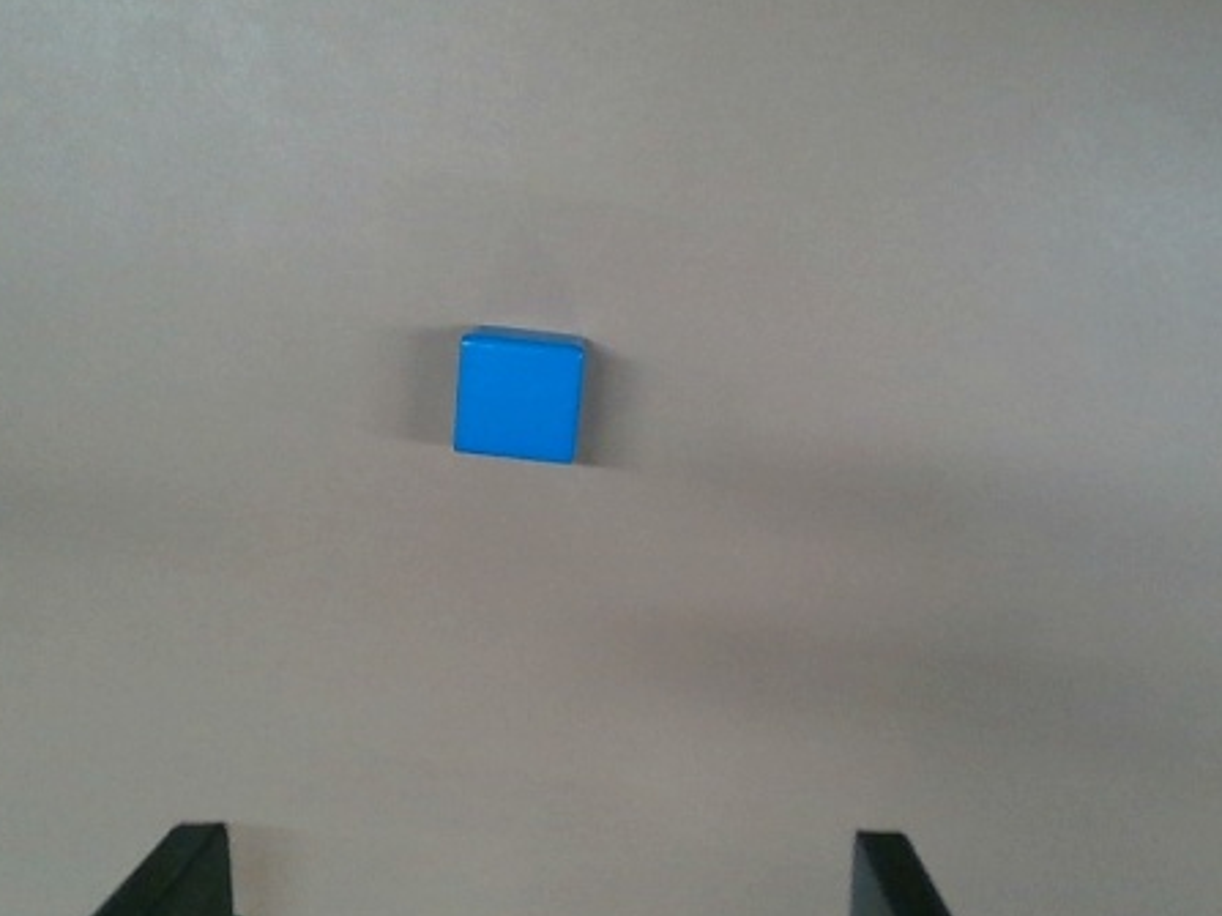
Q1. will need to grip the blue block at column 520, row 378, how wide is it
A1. That'd be about 5.0 cm.

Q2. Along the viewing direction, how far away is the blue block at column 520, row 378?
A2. About 43.4 cm from the camera.

